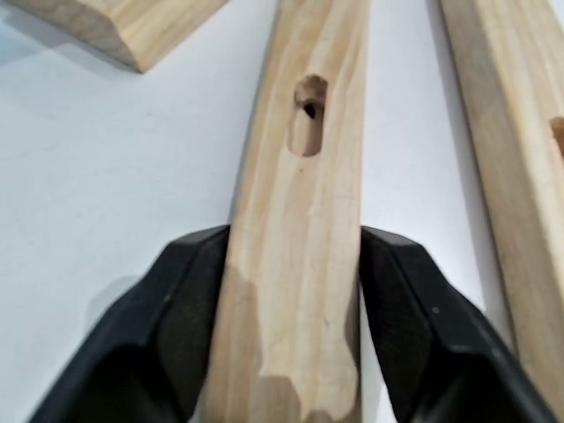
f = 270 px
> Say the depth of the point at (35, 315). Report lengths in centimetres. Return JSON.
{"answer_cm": 8.3}
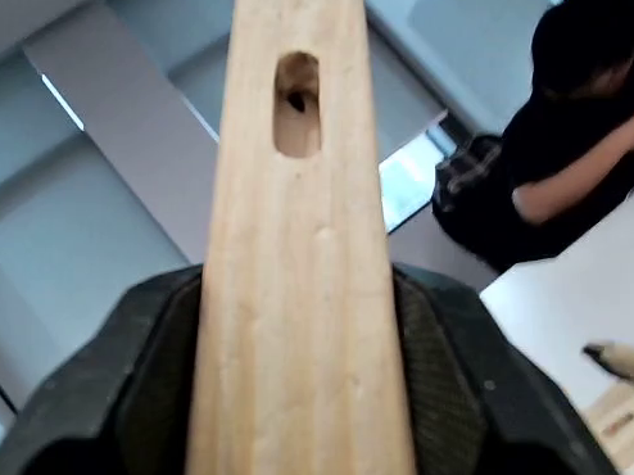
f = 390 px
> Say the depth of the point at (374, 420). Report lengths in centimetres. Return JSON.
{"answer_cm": 6.6}
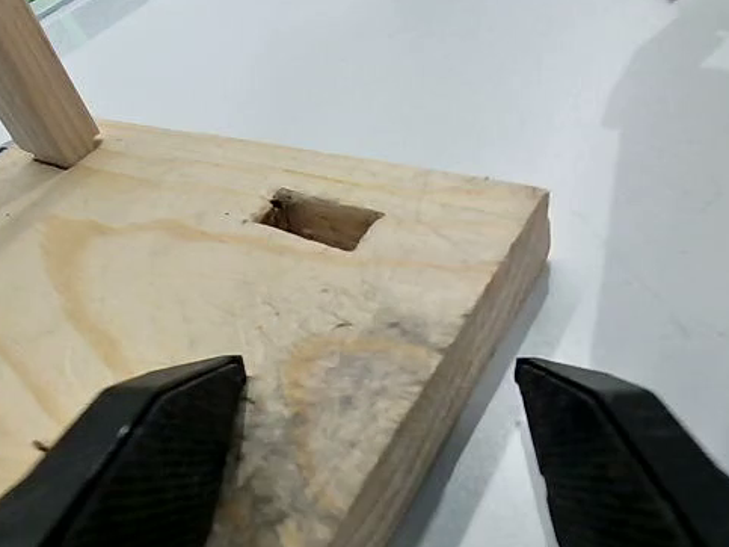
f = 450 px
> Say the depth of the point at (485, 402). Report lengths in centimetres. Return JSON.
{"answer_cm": 10.1}
